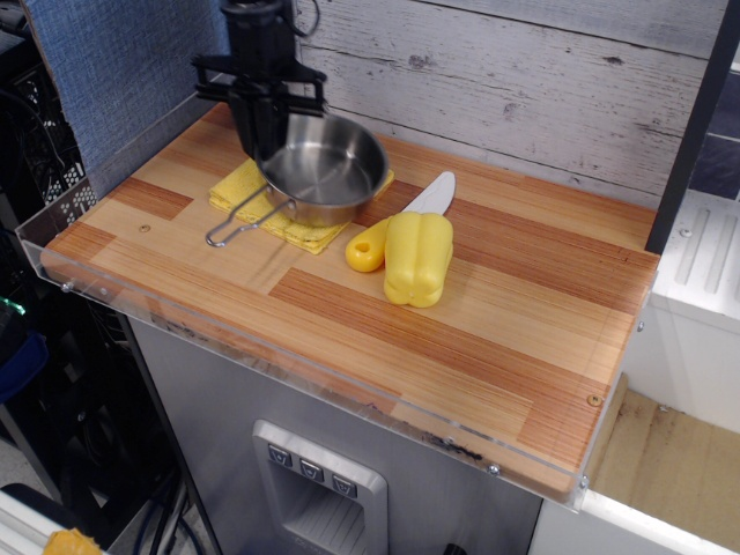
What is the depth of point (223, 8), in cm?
44.5
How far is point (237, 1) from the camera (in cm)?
44.6
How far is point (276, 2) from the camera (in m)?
0.452
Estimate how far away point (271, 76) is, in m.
0.472
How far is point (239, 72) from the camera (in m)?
0.477
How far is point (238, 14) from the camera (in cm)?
44.2
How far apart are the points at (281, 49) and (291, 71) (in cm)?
1.8
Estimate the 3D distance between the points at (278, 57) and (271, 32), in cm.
2.0
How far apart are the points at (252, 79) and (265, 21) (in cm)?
4.0
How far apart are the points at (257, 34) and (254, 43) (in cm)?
0.7
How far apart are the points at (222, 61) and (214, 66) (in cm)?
0.9
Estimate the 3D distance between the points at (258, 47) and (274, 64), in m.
0.018
